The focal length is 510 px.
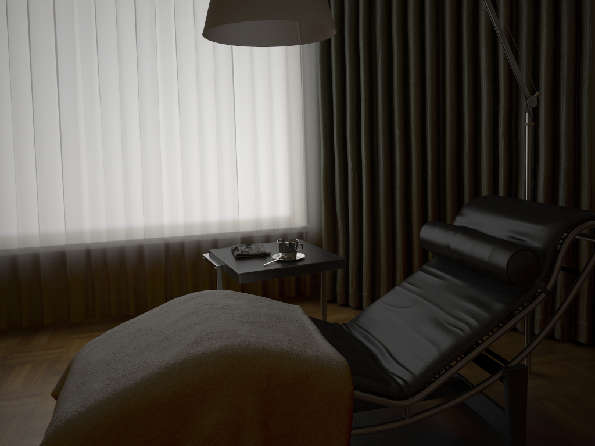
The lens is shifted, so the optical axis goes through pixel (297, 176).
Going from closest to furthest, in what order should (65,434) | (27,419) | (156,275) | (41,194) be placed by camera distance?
1. (65,434)
2. (27,419)
3. (41,194)
4. (156,275)

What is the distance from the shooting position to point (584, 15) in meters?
2.46

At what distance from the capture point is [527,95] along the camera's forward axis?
84.9 inches

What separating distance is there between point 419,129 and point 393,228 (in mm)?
604

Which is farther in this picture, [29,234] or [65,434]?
[29,234]

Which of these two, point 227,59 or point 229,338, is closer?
point 229,338

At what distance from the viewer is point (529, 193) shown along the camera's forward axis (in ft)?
7.18

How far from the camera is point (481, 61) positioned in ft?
8.92

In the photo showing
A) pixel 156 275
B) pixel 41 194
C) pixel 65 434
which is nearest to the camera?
pixel 65 434

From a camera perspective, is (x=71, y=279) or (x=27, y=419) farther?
(x=71, y=279)

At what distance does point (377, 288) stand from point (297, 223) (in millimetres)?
651

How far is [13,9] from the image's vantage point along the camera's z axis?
2802 mm

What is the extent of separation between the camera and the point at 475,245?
1.75 metres

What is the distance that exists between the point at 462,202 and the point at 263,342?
1851mm

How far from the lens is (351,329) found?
1.97 metres

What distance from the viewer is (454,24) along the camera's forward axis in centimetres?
277

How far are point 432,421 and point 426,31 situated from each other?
6.41 ft

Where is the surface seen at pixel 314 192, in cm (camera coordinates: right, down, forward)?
(11, 10, 331)

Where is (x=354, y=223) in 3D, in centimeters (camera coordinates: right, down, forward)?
(35, 28, 310)

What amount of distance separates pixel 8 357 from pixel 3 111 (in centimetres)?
131

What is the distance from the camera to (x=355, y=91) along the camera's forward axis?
10.0 ft

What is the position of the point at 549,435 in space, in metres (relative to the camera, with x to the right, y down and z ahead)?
(0.88, 0.90, 1.79)

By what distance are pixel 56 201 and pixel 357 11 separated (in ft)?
6.77
